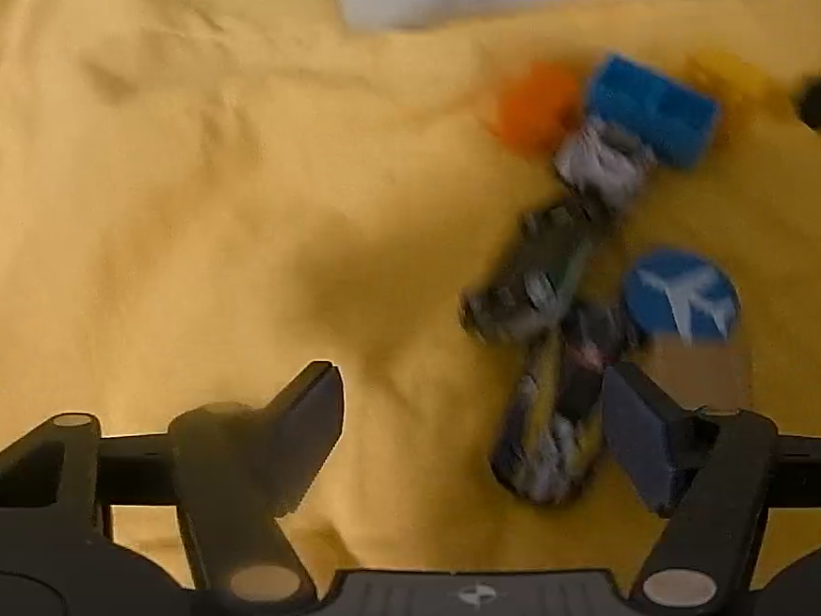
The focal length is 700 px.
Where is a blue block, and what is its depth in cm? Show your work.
Location: (655, 108)
Opposite edges: (587, 84), (711, 142)
Apparent size = √((711 − 587)² + (142 − 84)²) = 137 px
True size ≈ 4.9 cm
Depth = focal length × true size / apparent size = 700 × 4.9 / 137 = 25.0 cm
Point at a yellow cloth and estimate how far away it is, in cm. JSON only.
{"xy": [94, 163], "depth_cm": 20.1}
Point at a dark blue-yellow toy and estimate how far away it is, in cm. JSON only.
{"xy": [550, 424], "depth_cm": 17.5}
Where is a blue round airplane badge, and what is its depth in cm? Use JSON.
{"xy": [683, 291], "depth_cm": 21.0}
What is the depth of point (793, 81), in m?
0.290
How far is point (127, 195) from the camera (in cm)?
19.9
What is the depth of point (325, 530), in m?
0.164
